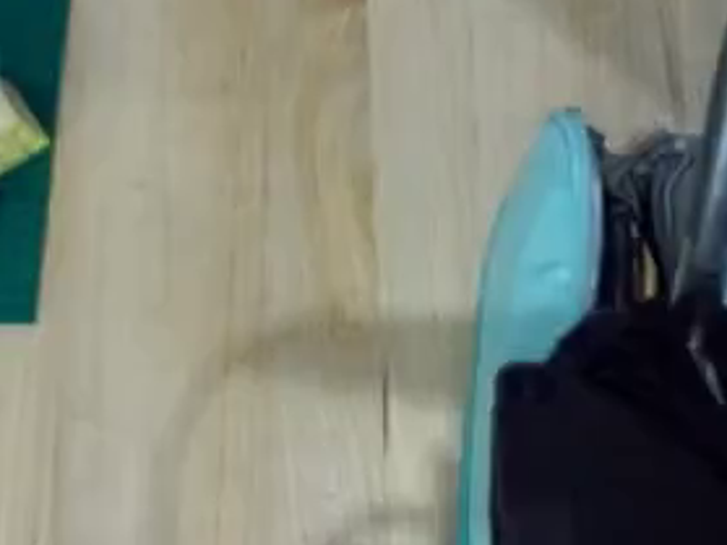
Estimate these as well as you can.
the point at 321,384 observed depth:
39.8 centimeters
depth of the point at 61,499:
40.6 centimeters
range to the point at 467,254:
39.9 centimeters
the point at 321,384 distance from the point at 467,254:
8.1 centimeters
the point at 95,368 camera distance:
41.5 centimeters
